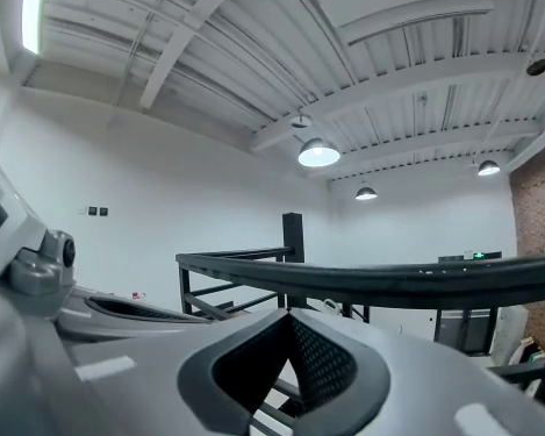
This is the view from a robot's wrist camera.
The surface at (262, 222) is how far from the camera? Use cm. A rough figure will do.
Somewhere near 320 centimetres.

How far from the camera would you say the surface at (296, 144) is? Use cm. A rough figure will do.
348 centimetres from the camera.

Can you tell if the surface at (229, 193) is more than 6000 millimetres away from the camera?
No

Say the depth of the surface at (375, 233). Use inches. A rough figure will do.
Roughly 185 inches from the viewpoint.

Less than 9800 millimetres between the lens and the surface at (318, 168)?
Yes

